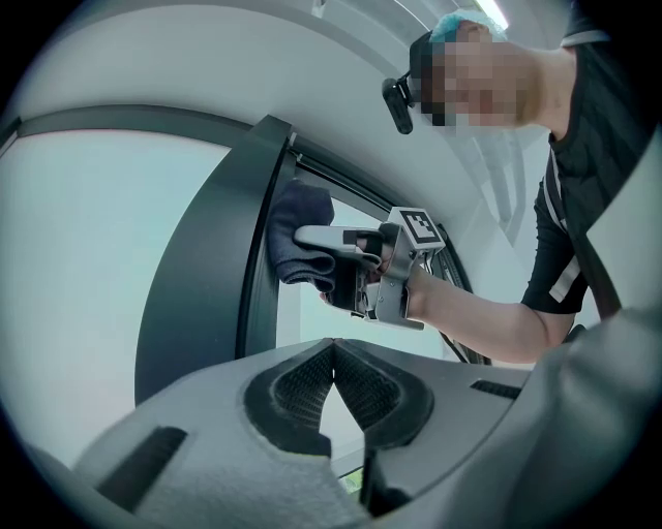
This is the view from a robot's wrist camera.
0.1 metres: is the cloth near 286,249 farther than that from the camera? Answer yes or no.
yes
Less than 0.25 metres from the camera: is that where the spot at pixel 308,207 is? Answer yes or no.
yes
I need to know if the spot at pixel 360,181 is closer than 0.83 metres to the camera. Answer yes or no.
yes
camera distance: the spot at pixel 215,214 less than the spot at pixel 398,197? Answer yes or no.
yes
